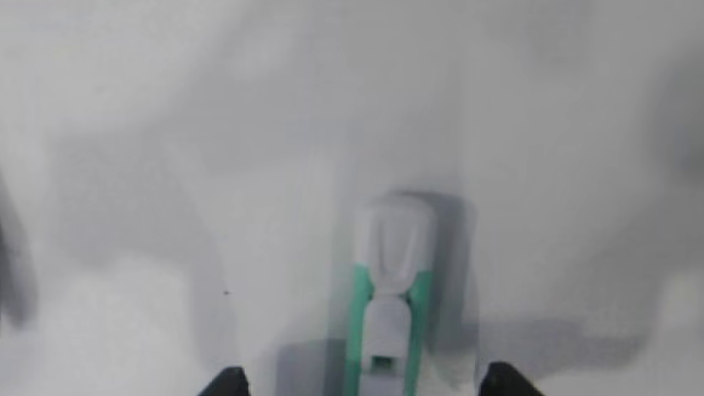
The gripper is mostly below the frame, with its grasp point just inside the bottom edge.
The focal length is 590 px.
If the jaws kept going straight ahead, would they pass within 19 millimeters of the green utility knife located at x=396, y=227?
No.
